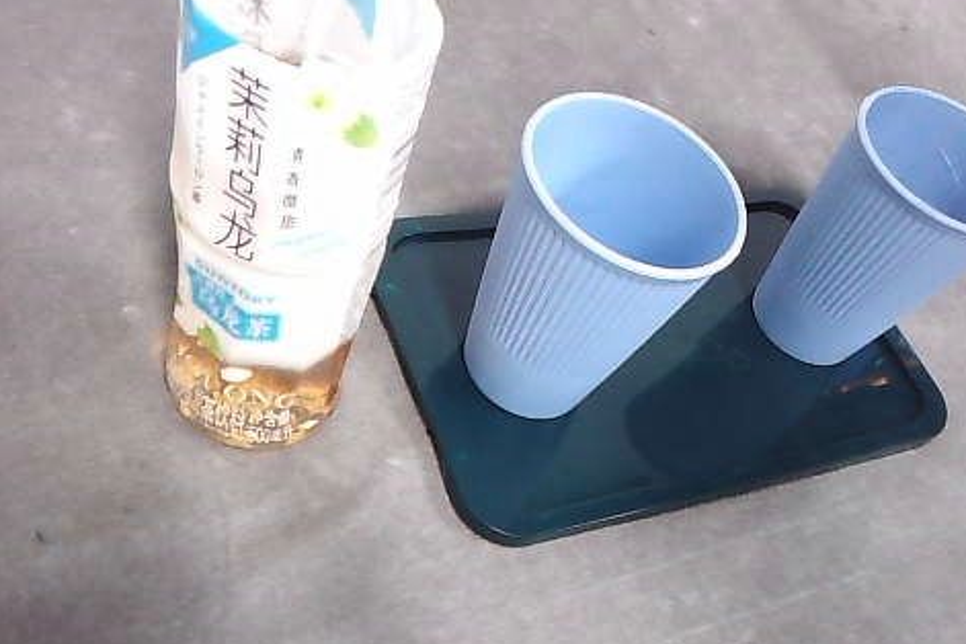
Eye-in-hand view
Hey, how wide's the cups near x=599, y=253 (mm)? approximately 74 mm
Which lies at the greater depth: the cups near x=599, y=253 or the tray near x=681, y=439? the tray
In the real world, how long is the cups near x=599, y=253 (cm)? approximately 11.8 cm
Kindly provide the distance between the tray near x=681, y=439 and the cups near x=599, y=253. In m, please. approximately 0.135 m
